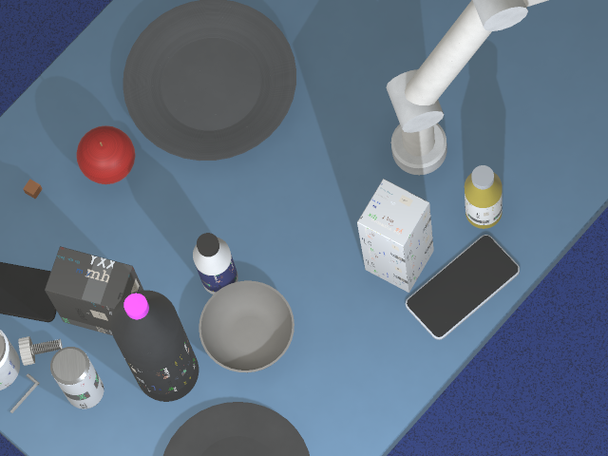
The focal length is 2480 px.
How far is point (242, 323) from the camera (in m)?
3.440
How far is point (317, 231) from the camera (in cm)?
347.9
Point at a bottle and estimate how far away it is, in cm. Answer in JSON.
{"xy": [214, 262], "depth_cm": 334.6}
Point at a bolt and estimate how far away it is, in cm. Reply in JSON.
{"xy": [36, 349], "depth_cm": 342.7}
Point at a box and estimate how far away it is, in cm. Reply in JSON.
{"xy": [88, 288], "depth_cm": 331.8}
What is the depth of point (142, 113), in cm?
354.0
